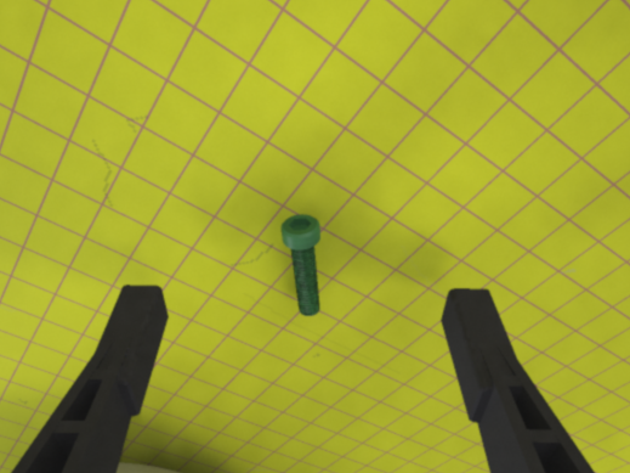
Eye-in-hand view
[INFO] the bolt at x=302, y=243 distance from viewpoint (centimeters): 11.5
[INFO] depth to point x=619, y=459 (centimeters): 19.8
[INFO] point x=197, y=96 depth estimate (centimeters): 10.3
